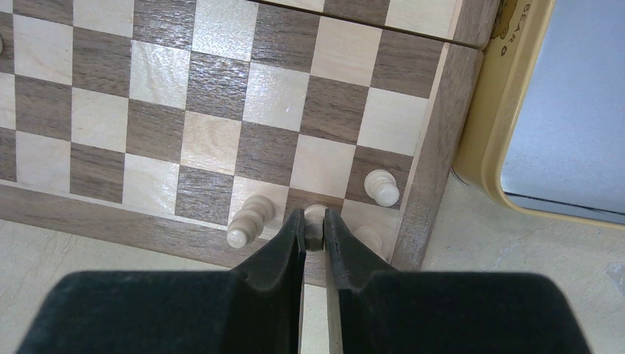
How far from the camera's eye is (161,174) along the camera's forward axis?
0.18 metres

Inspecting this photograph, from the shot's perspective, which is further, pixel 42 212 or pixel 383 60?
pixel 42 212

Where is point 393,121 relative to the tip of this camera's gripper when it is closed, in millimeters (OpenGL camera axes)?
(40, 46, -14)

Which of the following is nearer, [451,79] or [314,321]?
[451,79]

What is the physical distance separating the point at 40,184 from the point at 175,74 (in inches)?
4.07

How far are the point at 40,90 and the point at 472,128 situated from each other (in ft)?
0.74

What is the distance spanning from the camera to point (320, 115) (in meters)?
0.17

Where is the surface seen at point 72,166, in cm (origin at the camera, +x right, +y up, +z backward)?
(-13.7, 0.9, -17.6)

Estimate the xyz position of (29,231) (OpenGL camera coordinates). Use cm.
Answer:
(-19.5, -3.3, -21.4)

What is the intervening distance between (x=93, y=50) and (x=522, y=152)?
0.24m

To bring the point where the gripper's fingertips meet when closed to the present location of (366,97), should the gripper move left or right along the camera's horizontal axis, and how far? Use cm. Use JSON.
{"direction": "right", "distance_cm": 2.6}

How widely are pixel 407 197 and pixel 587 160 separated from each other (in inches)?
4.43

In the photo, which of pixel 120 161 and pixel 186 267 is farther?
pixel 186 267

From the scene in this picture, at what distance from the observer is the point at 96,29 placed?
0.16m

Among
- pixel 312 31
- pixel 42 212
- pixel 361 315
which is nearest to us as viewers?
pixel 361 315

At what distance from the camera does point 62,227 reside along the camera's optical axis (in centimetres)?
18.5

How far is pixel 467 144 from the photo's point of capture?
164 mm

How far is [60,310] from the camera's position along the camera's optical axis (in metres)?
0.03

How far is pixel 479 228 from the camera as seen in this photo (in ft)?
0.66

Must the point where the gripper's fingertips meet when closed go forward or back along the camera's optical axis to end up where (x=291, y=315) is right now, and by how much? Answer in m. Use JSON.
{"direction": "back", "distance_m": 0.075}

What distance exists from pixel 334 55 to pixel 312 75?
15 mm

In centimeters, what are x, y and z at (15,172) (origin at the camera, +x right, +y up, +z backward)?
(-17.1, 0.5, -17.9)

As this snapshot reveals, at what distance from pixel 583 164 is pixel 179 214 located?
236 millimetres

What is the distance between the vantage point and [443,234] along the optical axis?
0.666 ft

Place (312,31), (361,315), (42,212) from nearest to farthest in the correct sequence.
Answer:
1. (361,315)
2. (312,31)
3. (42,212)

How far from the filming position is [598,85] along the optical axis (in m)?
0.18

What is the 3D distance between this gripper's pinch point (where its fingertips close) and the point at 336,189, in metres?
0.03
